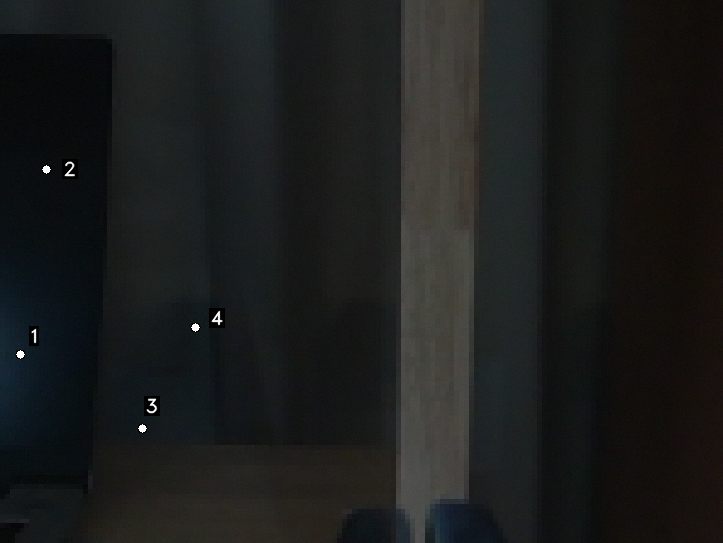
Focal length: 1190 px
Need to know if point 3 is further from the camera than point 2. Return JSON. {"estimate": true}
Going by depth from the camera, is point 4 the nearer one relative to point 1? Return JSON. {"estimate": false}
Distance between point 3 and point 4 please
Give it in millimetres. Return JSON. {"estimate_mm": 66}
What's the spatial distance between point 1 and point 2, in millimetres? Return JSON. {"estimate_mm": 89}
